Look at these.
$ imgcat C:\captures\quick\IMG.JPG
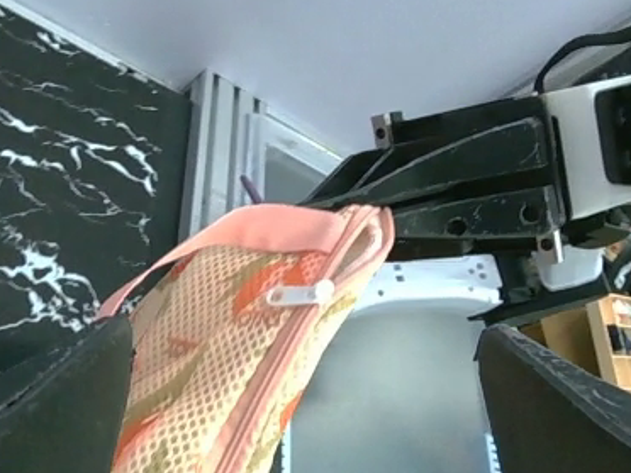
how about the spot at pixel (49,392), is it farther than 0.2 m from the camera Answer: No
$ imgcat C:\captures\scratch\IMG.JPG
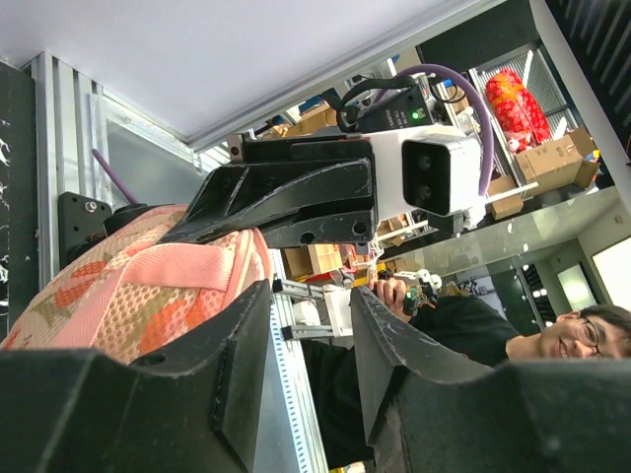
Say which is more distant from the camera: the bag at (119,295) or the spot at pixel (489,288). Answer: The spot at pixel (489,288)
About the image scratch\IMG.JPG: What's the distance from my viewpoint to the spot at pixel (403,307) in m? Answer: 1.106 m
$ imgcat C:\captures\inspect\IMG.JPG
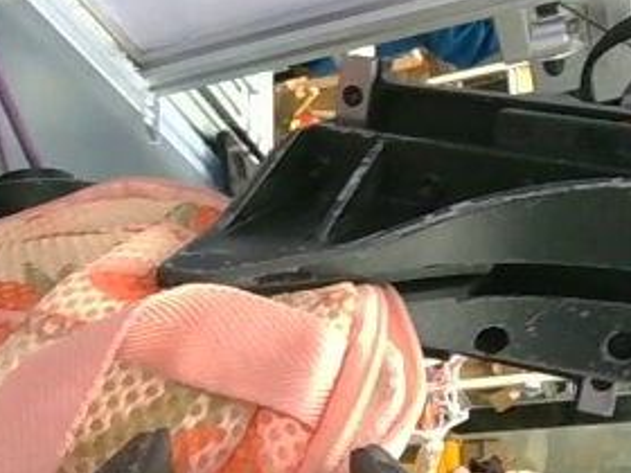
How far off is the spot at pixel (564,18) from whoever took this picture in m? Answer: 0.934 m
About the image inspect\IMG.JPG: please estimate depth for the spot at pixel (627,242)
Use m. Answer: 0.209 m
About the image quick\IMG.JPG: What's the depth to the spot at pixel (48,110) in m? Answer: 0.598 m
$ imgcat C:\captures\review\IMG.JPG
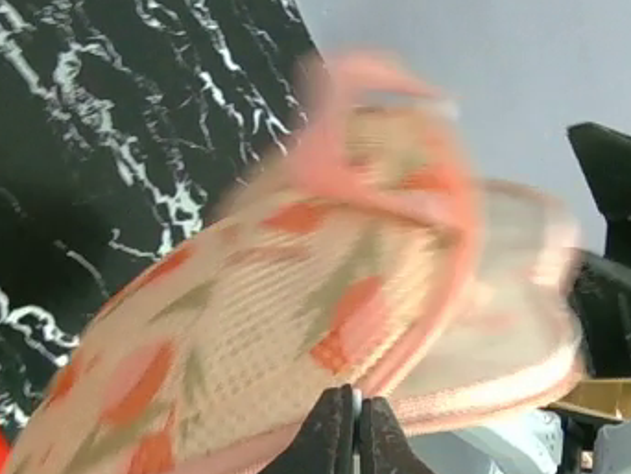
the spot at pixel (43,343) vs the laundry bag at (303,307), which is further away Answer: The spot at pixel (43,343)
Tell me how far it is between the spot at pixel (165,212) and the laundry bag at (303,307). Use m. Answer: 0.314 m
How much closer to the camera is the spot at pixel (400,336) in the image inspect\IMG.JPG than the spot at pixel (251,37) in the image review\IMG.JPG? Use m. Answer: 0.414 m
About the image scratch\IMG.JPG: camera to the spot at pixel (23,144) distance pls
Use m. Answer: 0.463 m
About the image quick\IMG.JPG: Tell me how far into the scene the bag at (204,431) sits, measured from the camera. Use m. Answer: 0.215 m
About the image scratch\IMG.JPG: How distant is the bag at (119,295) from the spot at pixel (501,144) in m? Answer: 3.834 m
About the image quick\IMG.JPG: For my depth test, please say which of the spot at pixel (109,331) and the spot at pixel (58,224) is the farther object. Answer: The spot at pixel (58,224)
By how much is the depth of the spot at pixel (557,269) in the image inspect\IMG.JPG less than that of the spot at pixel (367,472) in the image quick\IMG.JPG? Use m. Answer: 0.463 m
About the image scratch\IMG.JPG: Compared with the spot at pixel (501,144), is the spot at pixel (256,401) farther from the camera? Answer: No
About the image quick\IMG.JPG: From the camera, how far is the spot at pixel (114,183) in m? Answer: 0.615 m
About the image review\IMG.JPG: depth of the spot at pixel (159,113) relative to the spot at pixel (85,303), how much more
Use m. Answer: 0.070 m
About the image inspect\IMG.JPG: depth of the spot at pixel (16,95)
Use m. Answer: 0.601 m
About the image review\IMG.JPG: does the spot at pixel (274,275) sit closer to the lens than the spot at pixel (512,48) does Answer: Yes
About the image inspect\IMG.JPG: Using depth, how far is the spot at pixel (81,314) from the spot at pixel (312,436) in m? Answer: 0.048 m
